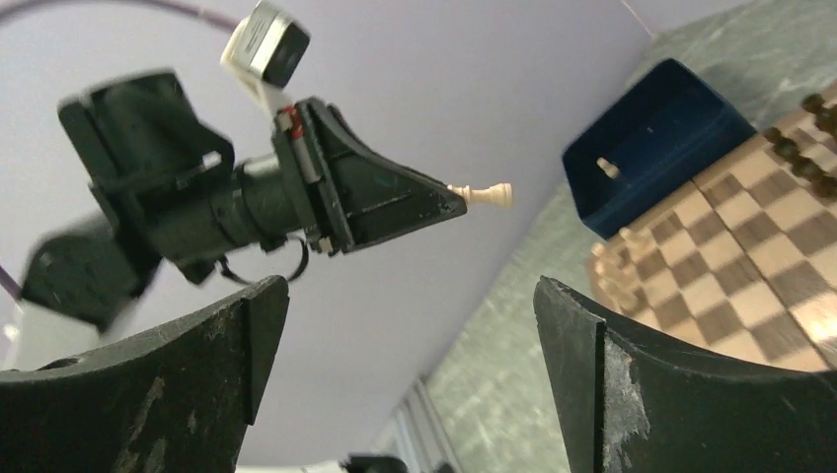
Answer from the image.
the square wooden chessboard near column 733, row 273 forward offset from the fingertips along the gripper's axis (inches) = 4.6
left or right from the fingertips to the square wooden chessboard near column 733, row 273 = right
